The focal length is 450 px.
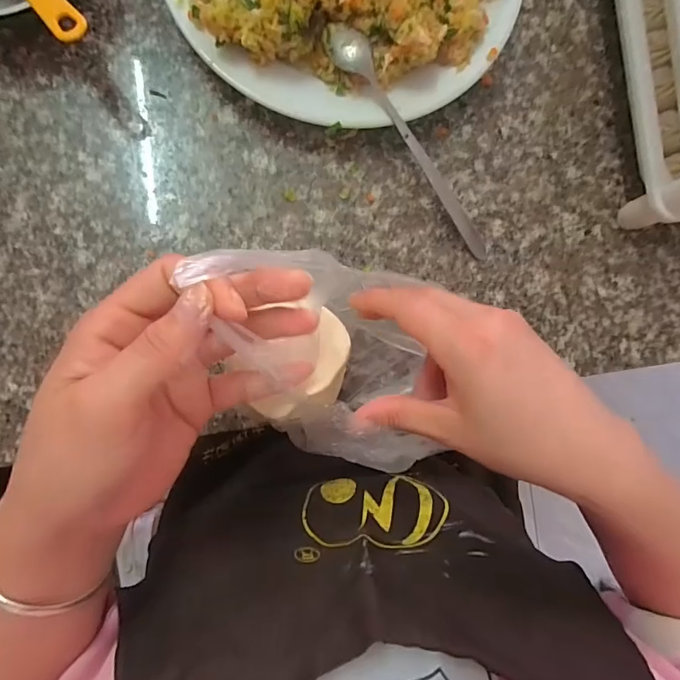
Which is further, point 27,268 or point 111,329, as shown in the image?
point 27,268

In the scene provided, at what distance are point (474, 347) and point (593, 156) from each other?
24.0 centimetres

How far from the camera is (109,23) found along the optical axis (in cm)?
30.7

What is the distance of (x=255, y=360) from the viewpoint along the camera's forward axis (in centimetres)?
19.3

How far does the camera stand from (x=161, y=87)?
12.13 inches

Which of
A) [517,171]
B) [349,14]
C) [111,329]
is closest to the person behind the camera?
[111,329]

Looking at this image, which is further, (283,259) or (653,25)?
(653,25)

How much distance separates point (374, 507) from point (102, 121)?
317 mm

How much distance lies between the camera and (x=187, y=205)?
308 mm

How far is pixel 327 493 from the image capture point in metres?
0.32

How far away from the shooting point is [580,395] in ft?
0.66

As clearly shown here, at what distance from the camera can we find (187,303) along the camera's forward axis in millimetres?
163

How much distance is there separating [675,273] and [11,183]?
479 millimetres

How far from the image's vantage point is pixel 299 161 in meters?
0.32

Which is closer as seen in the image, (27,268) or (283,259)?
(283,259)

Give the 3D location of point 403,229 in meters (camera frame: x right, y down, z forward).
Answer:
(0.046, -0.080, 0.323)

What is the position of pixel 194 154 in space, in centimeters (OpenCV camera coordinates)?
(-10.1, -12.8, 30.9)

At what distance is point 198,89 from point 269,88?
5.6cm

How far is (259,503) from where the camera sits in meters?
0.33

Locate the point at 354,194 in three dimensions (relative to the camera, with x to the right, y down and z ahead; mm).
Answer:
(10, -104, 320)

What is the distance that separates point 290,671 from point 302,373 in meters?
0.12

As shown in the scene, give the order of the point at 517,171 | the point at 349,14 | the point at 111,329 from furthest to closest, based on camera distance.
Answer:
the point at 517,171 > the point at 349,14 > the point at 111,329

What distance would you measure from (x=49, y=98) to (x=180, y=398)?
24.5cm
